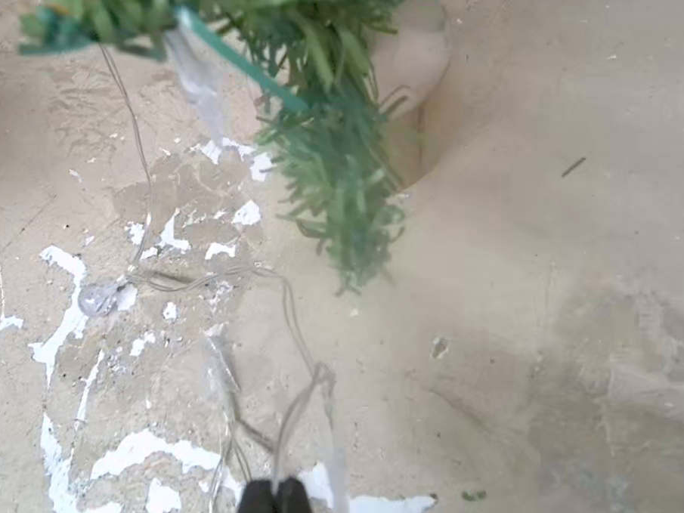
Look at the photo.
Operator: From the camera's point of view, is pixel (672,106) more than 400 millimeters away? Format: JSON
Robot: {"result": false}
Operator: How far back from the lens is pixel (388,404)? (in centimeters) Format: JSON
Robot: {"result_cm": 21.2}
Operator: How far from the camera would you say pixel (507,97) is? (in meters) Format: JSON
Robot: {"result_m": 0.267}
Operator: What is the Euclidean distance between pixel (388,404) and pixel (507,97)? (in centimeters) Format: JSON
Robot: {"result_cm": 15.5}
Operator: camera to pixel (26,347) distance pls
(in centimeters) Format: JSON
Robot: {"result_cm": 24.4}
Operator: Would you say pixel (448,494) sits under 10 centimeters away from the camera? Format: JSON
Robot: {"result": false}
